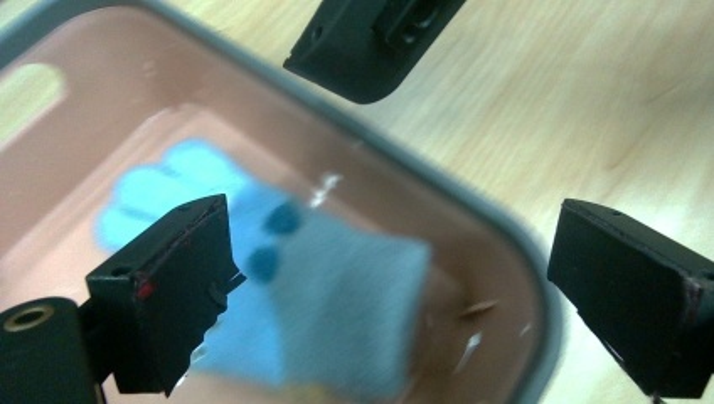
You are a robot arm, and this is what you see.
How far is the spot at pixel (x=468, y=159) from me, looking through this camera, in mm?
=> 229 millimeters
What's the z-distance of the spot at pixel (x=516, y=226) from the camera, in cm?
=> 12.6 centimeters
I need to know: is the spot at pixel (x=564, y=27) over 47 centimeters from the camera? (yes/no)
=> No
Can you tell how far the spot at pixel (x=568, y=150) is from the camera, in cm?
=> 22.7 centimeters
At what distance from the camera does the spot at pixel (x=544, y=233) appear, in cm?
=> 20.9 centimeters
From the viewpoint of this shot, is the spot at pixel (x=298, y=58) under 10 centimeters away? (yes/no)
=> Yes
